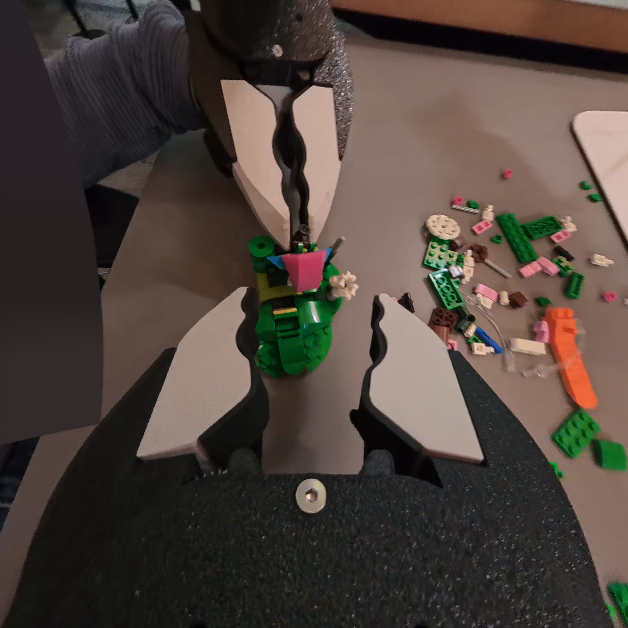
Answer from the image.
Seen from the camera, the surface at (477, 587) lies at a depth of 40 mm.
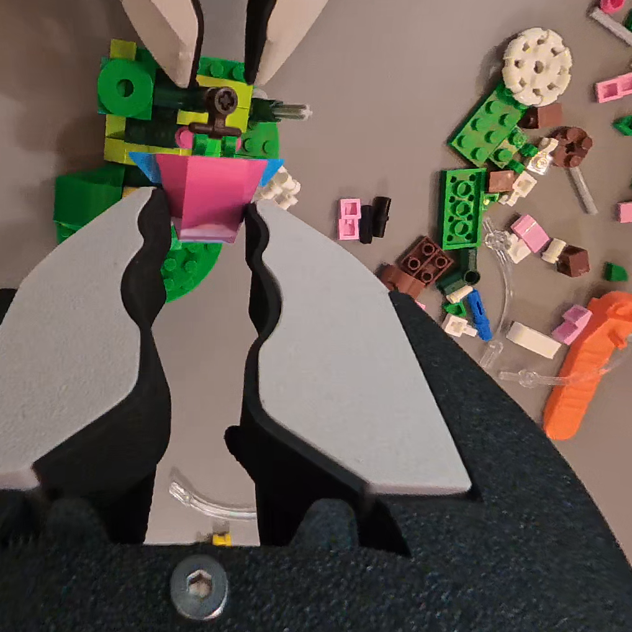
Seen from the camera, the surface at (246, 613) lies at a depth of 52 mm.
